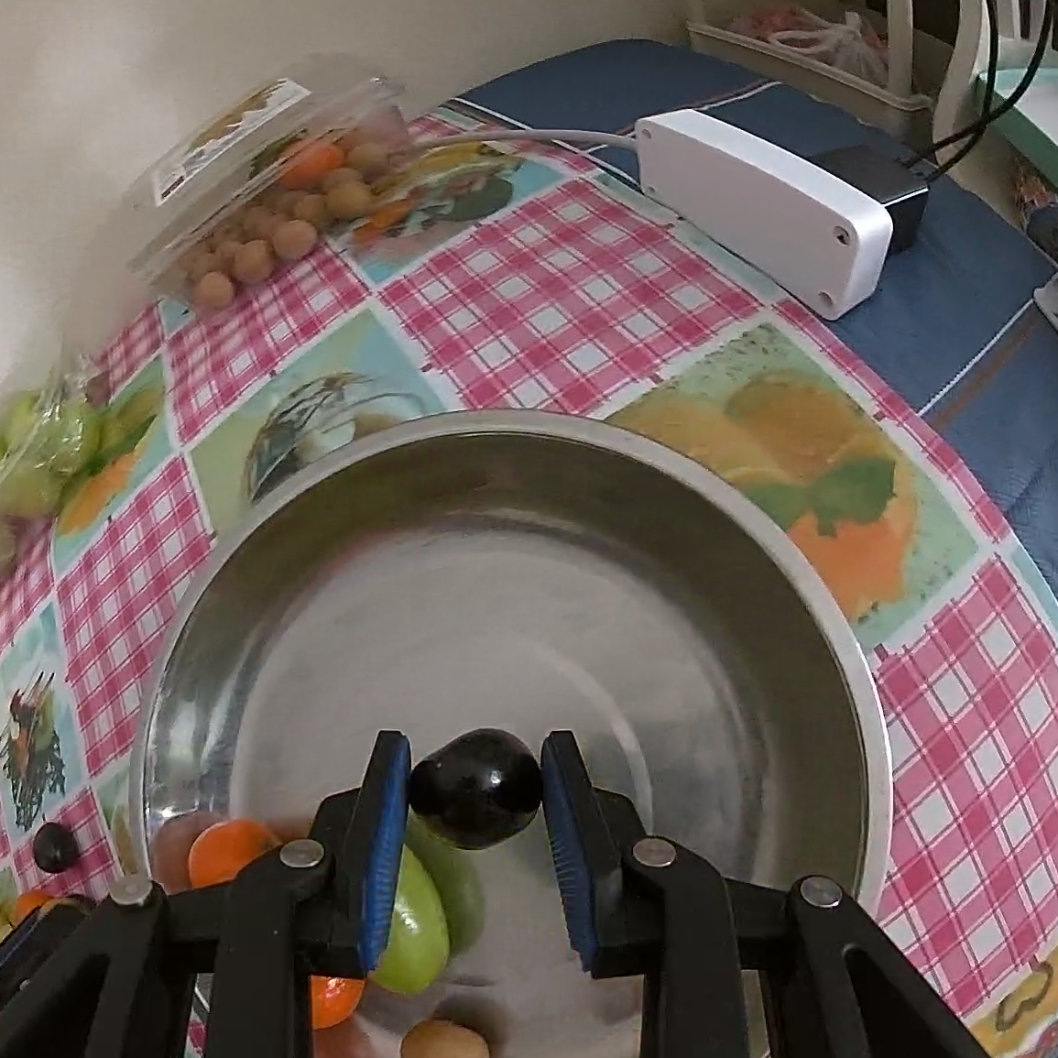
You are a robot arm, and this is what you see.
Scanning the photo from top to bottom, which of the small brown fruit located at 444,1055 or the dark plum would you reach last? The small brown fruit.
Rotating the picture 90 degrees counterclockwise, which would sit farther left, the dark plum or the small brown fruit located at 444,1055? The dark plum.
